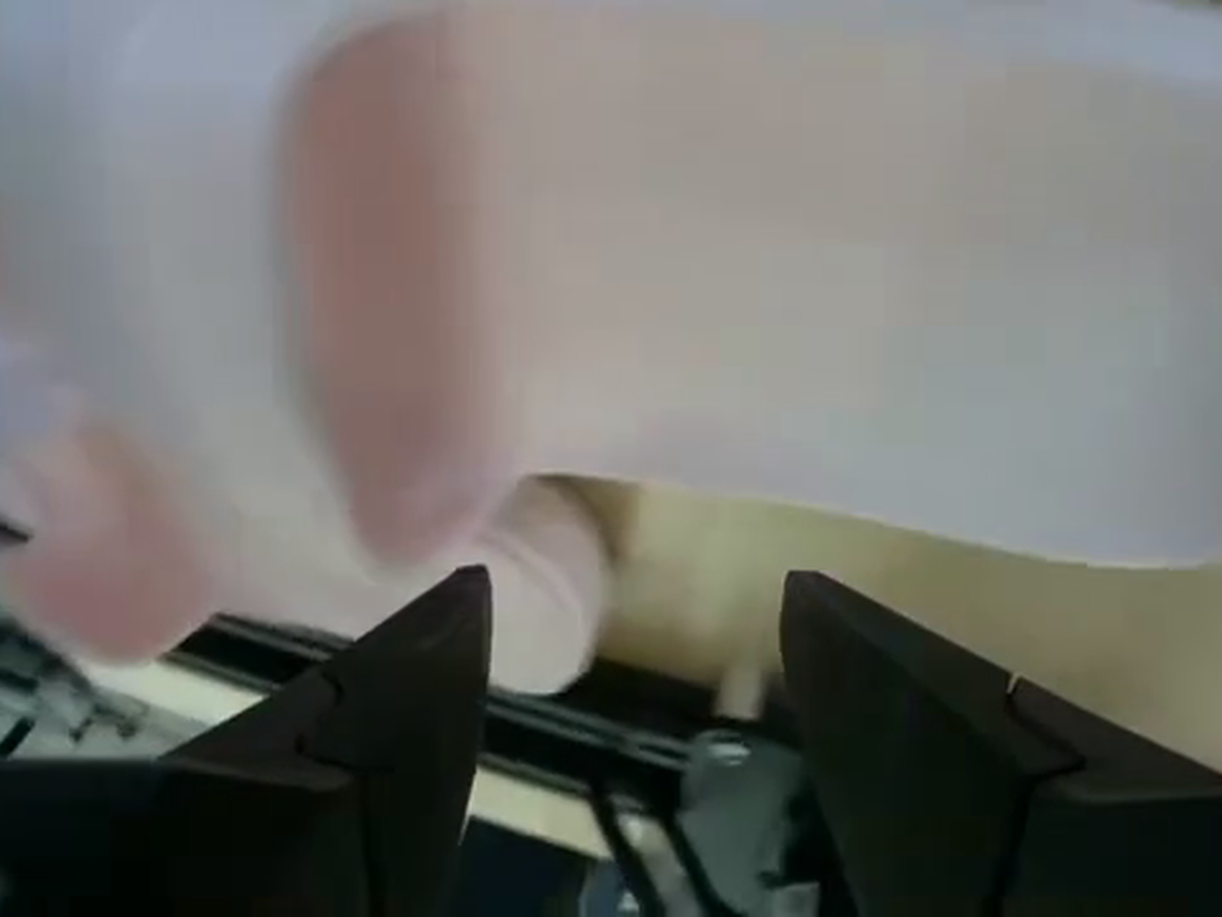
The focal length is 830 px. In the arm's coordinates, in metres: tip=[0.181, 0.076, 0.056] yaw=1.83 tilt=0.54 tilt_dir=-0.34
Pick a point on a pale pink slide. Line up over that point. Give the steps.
Pale pink slide: pixel (765, 281)
Where the gripper would land: (736, 325)
Gap right in the picture ~ 0.004 m
Gap up in the picture ~ 0.010 m
Picture right, in the arm's axes = (cos(yaw), sin(yaw)) = (cos(1.83), sin(1.83)) = (-0.256, 0.967)
Picture up, in the arm's axes = (-sin(yaw), cos(yaw)) = (-0.967, -0.256)
Move = gap right * picture right + gap up * picture up = 0.004 * (-0.256, 0.967) + 0.010 * (-0.967, -0.256) = (-0.011, 0.001) m
Goal = tip + move = (0.181, 0.076) + (-0.011, 0.001) = (0.170, 0.077) m
Length of the move = sqrt((-0.011)**2 + 0.001**2) = 0.011 m
Lined up to begin with (within 0.02 m)? 0.011 < 0.02, so yes
